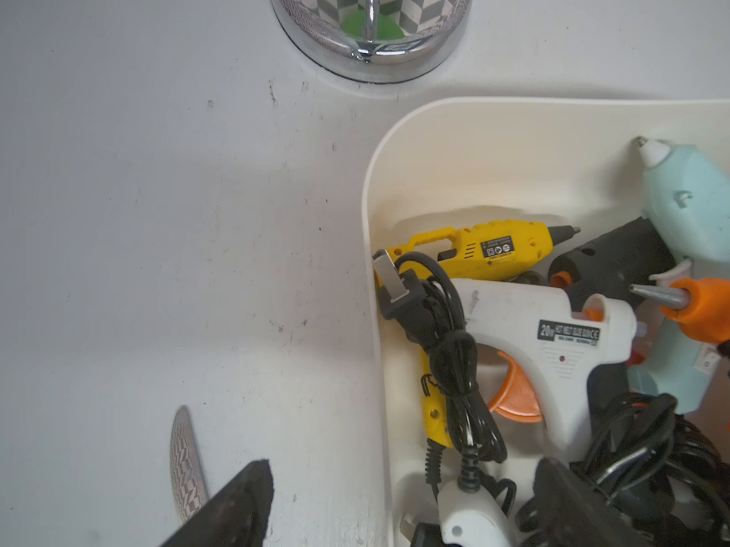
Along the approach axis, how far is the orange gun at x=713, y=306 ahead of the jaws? approx. 6.5 centimetres
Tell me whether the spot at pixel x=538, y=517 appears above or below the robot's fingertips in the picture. below
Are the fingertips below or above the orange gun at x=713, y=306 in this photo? below
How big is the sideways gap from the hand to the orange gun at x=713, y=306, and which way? 16.2 centimetres right
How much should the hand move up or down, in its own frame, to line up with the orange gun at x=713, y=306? 1.3 centimetres up
